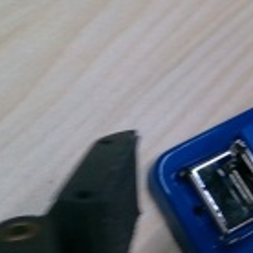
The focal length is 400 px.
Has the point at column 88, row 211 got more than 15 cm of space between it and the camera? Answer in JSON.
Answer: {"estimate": false}
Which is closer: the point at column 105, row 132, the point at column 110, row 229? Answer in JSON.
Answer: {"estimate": "point at column 110, row 229"}
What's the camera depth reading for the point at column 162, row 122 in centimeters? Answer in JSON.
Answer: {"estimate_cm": 15.5}
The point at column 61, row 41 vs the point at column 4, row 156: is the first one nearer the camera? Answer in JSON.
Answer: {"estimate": false}
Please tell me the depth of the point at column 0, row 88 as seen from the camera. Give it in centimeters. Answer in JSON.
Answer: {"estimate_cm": 16.0}
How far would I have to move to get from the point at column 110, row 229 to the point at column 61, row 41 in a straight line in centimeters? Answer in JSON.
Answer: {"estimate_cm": 11.2}
